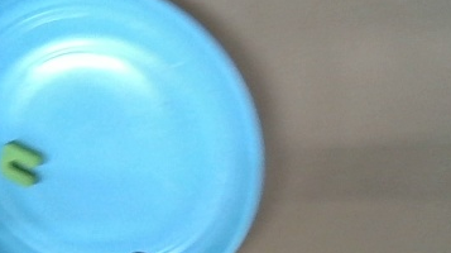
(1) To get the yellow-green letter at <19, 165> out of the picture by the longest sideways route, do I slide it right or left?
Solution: right
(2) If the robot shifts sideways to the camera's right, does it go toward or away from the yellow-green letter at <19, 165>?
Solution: away from
